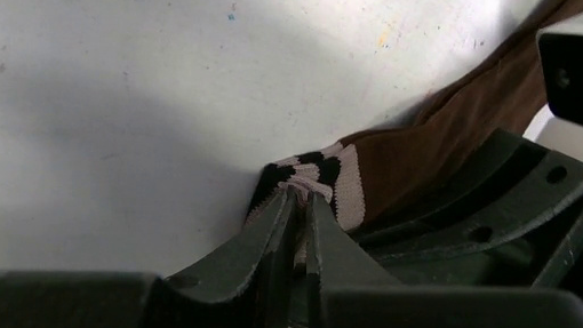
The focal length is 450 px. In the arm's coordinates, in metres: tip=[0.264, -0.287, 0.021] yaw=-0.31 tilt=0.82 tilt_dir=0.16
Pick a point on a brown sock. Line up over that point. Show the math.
Brown sock: pixel (376, 172)
Spot straight below the gripper: (293, 194)
Offset right in the image ≈ 0.045 m
Offset up in the image ≈ -0.012 m (measured parallel to the ground, though from here the point appears above the landing spot)
Image right, in the arm's axes = (cos(yaw), sin(yaw)) = (cos(-0.31), sin(-0.31)) = (0.952, -0.305)
Image up, in the arm's axes = (-sin(yaw), cos(yaw)) = (0.305, 0.952)
Move = offset right × image right + offset up × image up = 0.045 × (0.952, -0.305) + (-0.012) × (0.305, 0.952) = (0.039, -0.025) m
Goal = tip + move = (0.264, -0.287) + (0.039, -0.025) = (0.303, -0.312) m
Length of the move = √(0.039² + (-0.025)²) = 0.046 m
Lined up before moving (within 0.02 m)? 0.046 ≥ 0.02, so no
